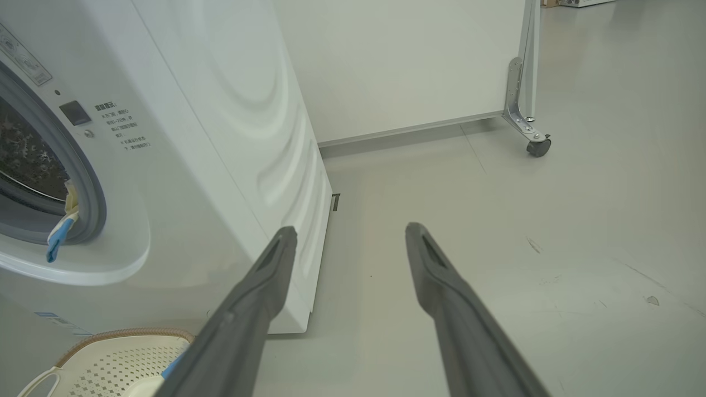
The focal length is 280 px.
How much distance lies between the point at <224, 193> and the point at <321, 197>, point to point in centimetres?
39.9 centimeters
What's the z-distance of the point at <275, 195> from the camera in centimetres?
46.0 centimeters
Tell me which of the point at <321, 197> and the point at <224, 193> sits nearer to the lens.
The point at <224, 193>
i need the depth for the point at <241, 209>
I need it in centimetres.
36.1 centimeters
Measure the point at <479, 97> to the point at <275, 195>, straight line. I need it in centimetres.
73.5 centimeters
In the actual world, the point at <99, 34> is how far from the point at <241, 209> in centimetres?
22.0 centimeters
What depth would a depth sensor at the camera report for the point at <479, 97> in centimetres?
86.3 centimeters
